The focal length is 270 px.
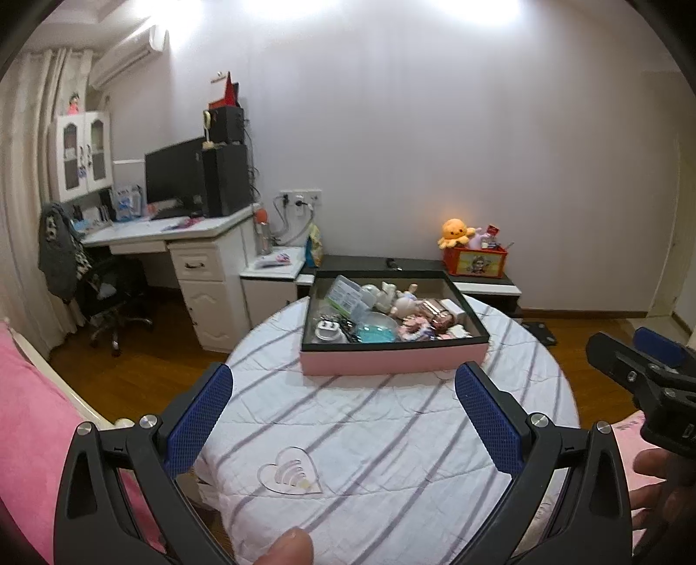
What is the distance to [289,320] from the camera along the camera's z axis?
19.38 inches

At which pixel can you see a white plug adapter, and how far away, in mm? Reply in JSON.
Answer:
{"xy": [327, 333], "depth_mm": 378}

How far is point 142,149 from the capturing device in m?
1.396

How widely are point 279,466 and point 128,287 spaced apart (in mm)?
1751

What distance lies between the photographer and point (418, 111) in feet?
3.898

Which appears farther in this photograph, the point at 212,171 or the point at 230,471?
the point at 212,171

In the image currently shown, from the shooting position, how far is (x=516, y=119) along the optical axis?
109.4cm

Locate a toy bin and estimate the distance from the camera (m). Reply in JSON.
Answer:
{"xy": [474, 261], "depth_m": 1.307}

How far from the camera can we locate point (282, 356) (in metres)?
0.404

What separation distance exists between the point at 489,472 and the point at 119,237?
1.753m

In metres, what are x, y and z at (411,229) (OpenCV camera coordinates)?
(0.404, -0.327, 1.496)

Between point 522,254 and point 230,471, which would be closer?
point 230,471

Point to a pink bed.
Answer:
(35,435)

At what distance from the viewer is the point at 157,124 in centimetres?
130.4

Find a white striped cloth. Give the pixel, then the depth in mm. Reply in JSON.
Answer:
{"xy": [392, 435], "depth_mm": 280}

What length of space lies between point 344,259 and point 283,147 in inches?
29.29

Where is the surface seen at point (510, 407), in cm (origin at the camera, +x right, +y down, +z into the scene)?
(5.7, 4.1, 7.0)

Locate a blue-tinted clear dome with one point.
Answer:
[374, 333]

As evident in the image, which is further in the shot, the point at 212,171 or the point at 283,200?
the point at 283,200

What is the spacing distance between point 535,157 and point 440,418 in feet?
5.454

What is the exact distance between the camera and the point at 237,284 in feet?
4.247

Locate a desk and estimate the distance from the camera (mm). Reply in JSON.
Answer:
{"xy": [175, 234], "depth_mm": 1070}

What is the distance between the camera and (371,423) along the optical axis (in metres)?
0.296
